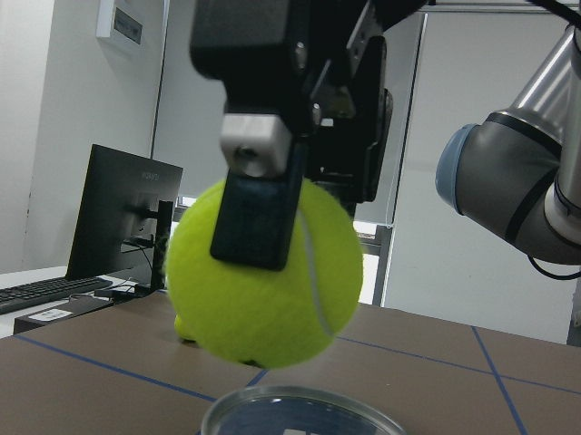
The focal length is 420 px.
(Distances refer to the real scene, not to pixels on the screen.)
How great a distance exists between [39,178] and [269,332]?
2.342 meters

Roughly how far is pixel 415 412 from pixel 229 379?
0.940 feet

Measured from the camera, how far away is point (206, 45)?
0.342 ft

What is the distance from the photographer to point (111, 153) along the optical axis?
100.5 centimetres

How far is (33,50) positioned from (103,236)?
60.92 inches

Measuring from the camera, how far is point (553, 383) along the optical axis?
841mm

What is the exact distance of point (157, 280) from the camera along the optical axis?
1.186 metres

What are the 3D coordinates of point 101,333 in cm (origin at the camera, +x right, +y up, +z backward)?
(-33.9, -20.6, -75.4)

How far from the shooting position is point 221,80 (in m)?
0.111

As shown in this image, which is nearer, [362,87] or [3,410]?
[362,87]

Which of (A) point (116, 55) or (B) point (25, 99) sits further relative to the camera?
(A) point (116, 55)

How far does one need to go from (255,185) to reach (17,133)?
2.386m

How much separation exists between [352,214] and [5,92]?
95.15 inches

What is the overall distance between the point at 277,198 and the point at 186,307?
1.97 inches

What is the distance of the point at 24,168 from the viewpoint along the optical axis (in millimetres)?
2059

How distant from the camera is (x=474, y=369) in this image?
2.829 ft

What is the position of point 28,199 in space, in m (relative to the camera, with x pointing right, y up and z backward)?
(-1.280, 0.095, -2.055)

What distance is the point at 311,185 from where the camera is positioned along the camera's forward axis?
0.146m

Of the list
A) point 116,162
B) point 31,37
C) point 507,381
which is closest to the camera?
point 507,381

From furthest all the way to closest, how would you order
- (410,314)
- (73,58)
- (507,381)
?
(73,58), (410,314), (507,381)

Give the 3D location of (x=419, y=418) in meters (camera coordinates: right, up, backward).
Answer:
(0.190, -0.293, -0.619)

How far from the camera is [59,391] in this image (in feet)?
1.781

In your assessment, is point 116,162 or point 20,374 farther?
point 116,162
